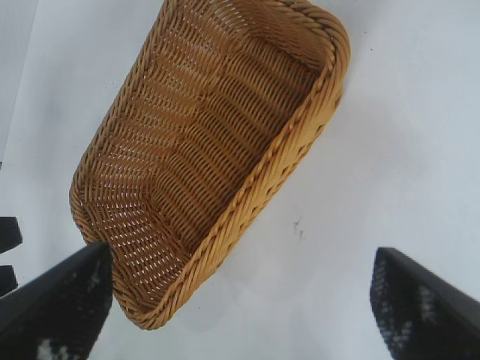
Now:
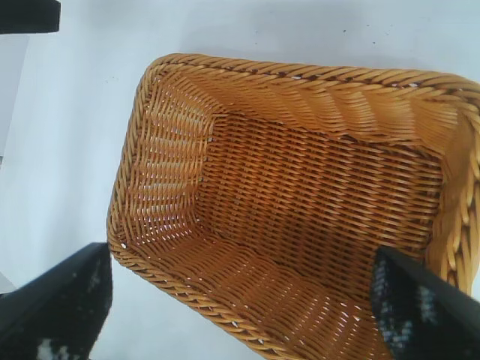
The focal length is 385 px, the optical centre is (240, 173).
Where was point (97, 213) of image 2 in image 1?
hidden
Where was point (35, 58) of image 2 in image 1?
[35, 63]
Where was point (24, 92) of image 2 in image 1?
[24, 98]
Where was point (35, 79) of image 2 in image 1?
[35, 85]
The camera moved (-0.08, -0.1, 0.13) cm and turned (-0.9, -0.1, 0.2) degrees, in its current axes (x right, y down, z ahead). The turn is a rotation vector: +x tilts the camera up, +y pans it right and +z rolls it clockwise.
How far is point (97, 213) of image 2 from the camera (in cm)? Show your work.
In image 1: hidden, so can't triangulate
Depth by eye ≈ 49.1 cm
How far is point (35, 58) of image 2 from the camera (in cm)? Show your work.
In image 1: (35, 63)
Lens distortion: small
Without the rotation = (35, 63) rotated by (0.9, 0.1, -0.2) degrees = (35, 57)
Parallax in y = 57 − 58 = -1 px, too small to triangulate
Depth by eye ≈ 60.1 cm
